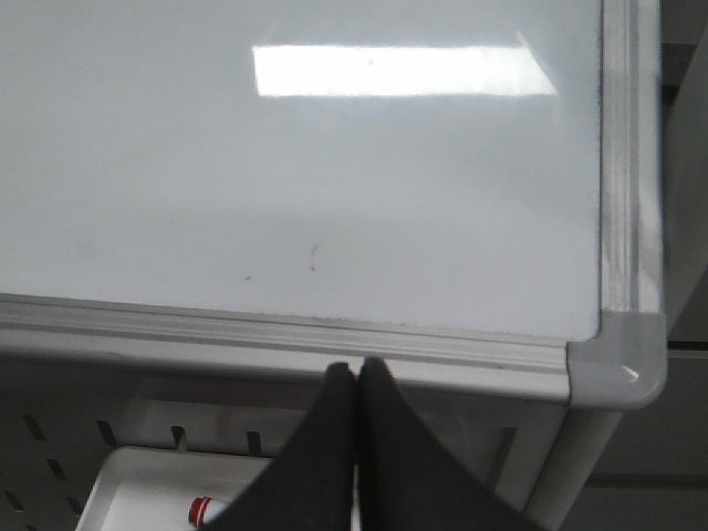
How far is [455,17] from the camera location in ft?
0.648

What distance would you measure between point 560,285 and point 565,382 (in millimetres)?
31

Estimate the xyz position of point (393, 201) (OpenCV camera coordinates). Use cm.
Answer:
(1.2, -1.8, 18.6)

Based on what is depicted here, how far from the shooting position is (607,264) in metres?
0.177

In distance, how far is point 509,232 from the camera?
18.3cm

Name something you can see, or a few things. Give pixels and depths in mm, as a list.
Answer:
- white tray (167, 487): 304 mm

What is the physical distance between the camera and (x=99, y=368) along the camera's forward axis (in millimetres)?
177

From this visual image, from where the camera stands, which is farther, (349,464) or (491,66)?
(491,66)

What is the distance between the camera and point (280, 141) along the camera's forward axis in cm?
19.1

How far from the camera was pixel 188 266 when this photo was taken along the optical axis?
0.183 metres

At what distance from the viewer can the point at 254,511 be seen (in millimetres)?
64

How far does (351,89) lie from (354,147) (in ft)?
0.072

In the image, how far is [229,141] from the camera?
192 millimetres

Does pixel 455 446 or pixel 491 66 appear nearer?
pixel 491 66

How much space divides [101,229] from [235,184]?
0.158 ft

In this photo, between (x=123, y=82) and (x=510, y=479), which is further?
(x=510, y=479)

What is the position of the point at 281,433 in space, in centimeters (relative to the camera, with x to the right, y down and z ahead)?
(-4.1, 9.6, 29.1)

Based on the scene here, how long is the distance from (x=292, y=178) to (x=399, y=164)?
3.8cm
